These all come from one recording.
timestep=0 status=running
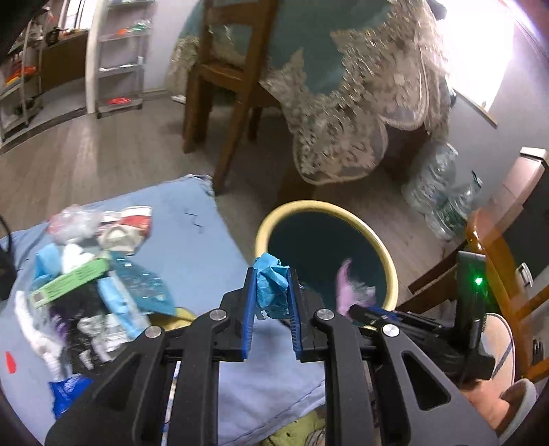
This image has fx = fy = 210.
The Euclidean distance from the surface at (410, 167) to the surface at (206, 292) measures 146.1 cm.
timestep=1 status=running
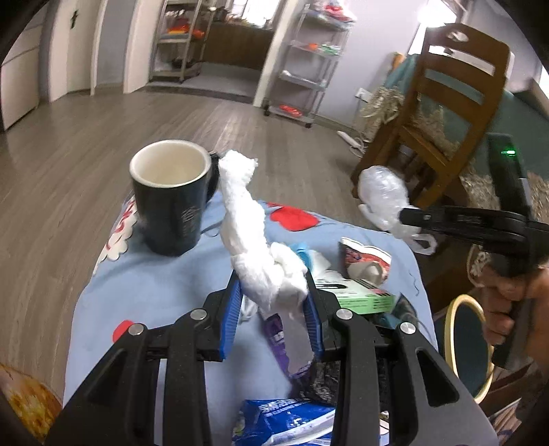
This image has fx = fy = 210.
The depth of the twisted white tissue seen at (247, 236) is 11.1 cm.
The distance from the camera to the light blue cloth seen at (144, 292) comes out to 19.1 cm.
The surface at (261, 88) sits 131.8 cm from the camera.
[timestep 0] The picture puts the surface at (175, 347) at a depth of 6.1 cm.
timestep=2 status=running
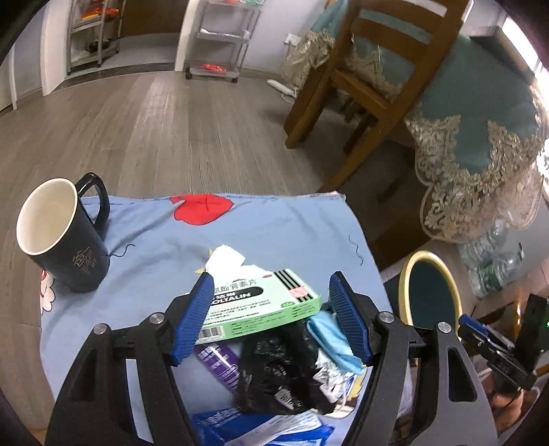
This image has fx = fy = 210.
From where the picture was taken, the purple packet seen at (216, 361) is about 17.2 cm away.
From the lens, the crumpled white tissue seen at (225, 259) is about 24.1 cm away.
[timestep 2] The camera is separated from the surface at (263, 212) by 32.2 cm.
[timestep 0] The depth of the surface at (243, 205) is 73.3 cm.
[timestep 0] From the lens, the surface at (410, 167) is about 117.6 cm away.
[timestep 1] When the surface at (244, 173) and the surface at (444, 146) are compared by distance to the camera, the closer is the surface at (244, 173).
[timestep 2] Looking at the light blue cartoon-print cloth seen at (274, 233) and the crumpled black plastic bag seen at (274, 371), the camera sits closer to the crumpled black plastic bag.
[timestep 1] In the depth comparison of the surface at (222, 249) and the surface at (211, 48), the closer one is the surface at (222, 249).
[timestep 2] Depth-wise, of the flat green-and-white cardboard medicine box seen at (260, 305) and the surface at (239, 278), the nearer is the flat green-and-white cardboard medicine box seen at (260, 305).
